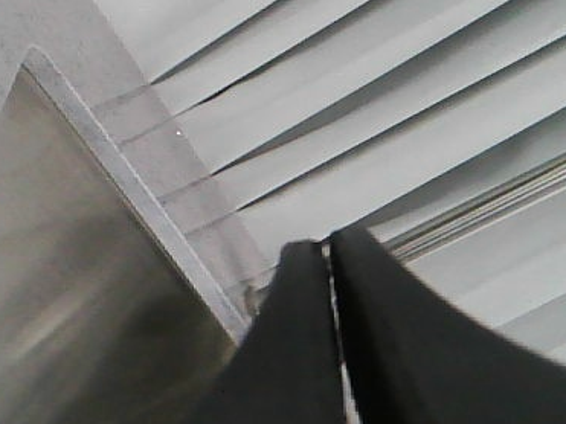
i need the depth for pixel (397, 388)
(in centimeters) -> roughly 7.2 cm
i need the depth for pixel (543, 48)
(in centimeters) -> roughly 66.8 cm
i need the depth for pixel (316, 28)
(in centimeters) -> roughly 64.9 cm
i need the depth for pixel (427, 67)
(in centimeters) -> roughly 67.3 cm
i need the depth for pixel (179, 163)
(in centimeters) -> roughly 60.5 cm
